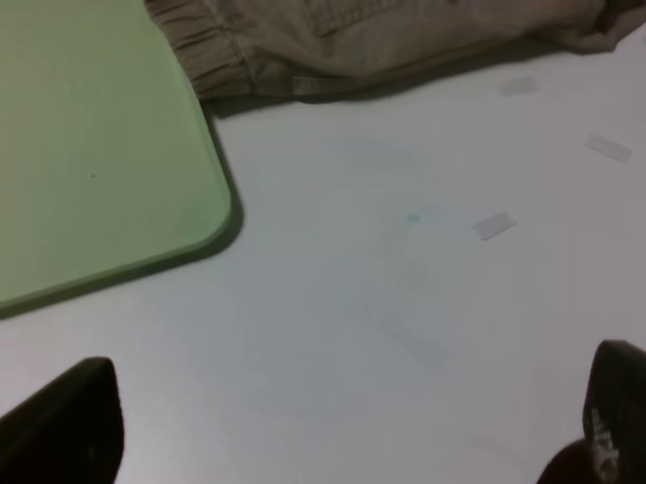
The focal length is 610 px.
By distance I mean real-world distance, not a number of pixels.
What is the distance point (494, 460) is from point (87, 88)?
356 millimetres

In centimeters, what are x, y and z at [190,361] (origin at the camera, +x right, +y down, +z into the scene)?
(-7.2, 6.7, 33.9)

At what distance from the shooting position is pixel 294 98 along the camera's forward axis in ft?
1.433

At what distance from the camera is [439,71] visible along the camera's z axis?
449mm

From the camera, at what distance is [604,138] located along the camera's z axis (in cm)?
41.5

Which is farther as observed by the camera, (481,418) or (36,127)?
(36,127)

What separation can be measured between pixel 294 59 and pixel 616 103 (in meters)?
0.225

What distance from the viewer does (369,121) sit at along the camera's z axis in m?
0.425

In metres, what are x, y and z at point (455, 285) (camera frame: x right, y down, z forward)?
(0.078, 0.027, 0.361)

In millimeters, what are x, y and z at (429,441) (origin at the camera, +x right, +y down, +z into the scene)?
(55, 103, 316)

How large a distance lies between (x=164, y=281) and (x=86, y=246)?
0.053m

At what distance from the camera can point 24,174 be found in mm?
399

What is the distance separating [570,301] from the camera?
0.354 metres

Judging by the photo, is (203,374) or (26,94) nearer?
(203,374)

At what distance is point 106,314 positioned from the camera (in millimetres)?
354

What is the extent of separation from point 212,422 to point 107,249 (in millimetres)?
124

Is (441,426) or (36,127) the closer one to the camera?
(441,426)

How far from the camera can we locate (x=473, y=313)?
351mm

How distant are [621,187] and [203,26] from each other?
0.950ft

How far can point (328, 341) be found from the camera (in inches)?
13.53

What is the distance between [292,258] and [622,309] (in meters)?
0.191
